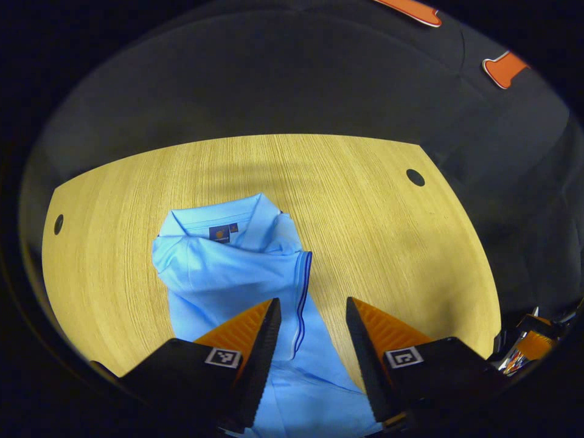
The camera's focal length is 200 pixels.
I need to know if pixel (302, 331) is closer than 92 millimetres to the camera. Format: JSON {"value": false}
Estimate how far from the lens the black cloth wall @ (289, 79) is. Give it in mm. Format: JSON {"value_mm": 240}
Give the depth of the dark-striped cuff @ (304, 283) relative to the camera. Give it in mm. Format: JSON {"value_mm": 226}
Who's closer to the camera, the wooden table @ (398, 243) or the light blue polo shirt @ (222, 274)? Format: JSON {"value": "light blue polo shirt"}
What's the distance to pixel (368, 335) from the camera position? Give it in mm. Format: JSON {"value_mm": 85}
